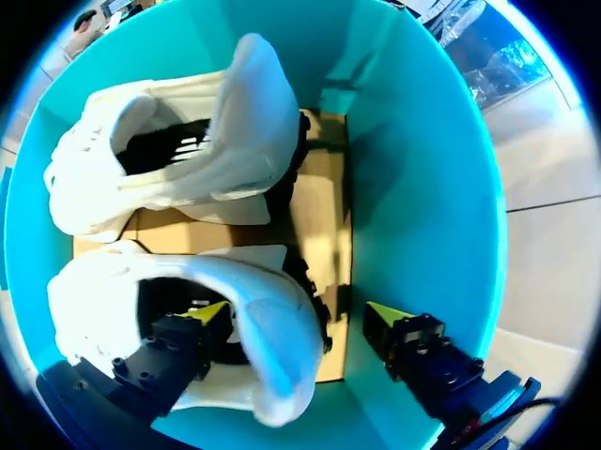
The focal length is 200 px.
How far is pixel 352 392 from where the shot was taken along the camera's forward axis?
13.4 cm

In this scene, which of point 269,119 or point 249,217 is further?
point 249,217

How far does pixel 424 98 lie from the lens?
0.068 metres

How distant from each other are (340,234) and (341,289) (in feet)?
0.160

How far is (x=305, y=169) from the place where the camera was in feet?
0.569

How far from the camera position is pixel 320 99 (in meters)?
0.161

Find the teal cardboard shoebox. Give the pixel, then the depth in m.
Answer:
(423, 187), 0.082 m

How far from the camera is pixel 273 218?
16.7cm

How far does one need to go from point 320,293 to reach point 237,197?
107 mm

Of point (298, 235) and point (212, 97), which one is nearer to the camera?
point (212, 97)

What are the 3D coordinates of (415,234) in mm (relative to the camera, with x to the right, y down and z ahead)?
(59, 3, 89)

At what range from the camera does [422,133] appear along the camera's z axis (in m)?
0.076

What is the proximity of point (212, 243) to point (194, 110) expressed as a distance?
10.9 centimetres

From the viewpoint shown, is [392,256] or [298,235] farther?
[298,235]

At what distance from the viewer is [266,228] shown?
16.5 centimetres

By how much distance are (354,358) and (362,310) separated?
5.0cm

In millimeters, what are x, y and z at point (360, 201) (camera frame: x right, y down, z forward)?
(50, -24, 157)

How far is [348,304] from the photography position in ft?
0.553
